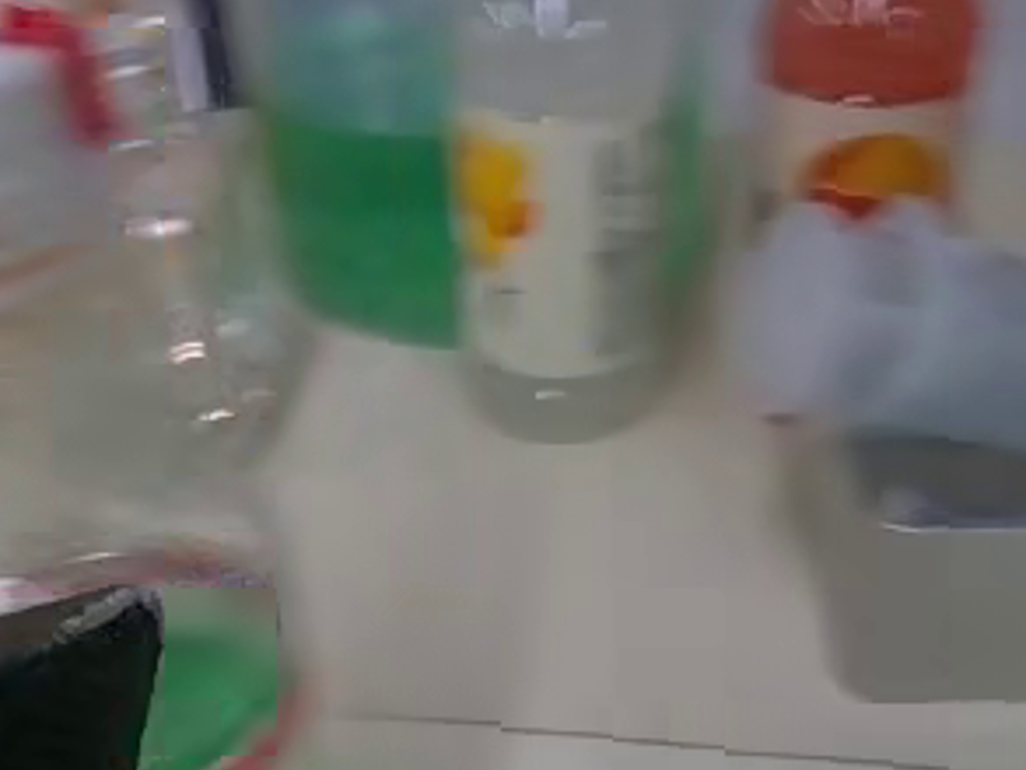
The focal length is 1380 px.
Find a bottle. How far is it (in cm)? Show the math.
Position in the image: (565, 155)
Edge pixels: (456, 77), (674, 77)
Size in the image = 674 − 456 = 218 px
Actual size ≈ 6.0 cm
Depth = focal length × actual size ÷ size in the image = 1380 × 6.0 ÷ 218 = 38.0 cm
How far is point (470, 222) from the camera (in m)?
0.392
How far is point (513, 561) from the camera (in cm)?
37.5
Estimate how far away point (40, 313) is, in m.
0.145
